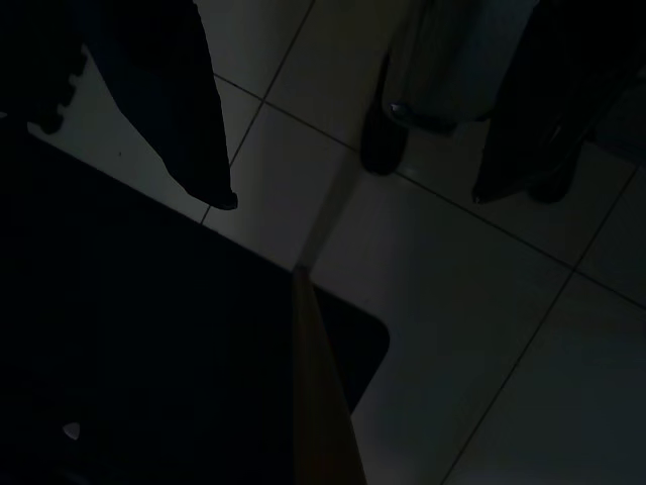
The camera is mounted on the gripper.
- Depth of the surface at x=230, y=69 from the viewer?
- around 655 millimetres
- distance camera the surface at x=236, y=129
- around 666 millimetres
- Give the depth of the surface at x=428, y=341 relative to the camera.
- around 682 millimetres
